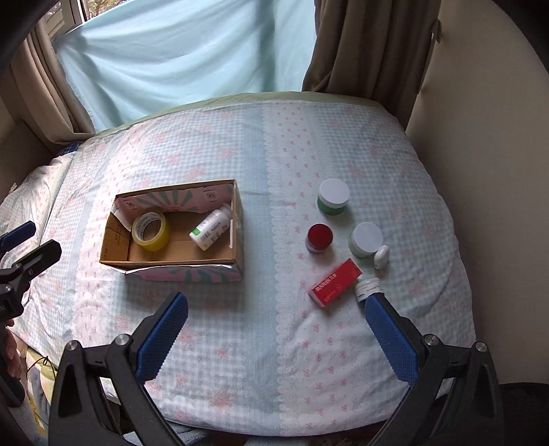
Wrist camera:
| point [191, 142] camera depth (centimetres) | 58.5 |
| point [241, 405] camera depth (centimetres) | 30.4 |
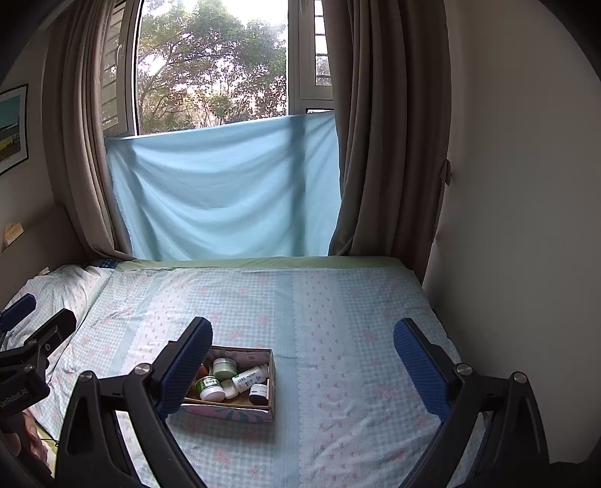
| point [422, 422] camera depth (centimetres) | 42.6 |
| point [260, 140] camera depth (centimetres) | 95.8 |
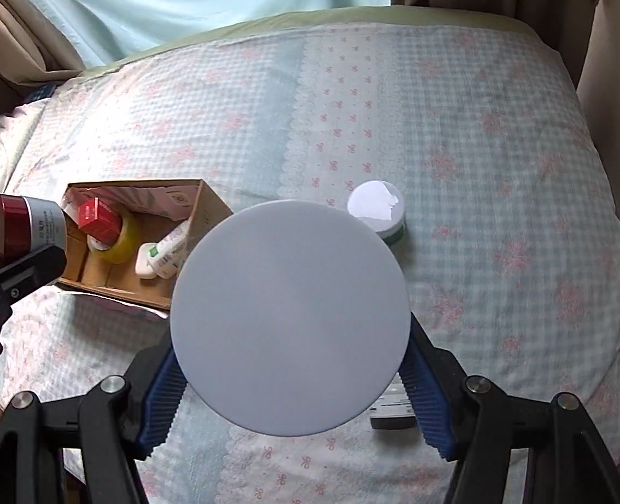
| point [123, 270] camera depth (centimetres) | 50.0 |
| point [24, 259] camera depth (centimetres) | 12.3 |
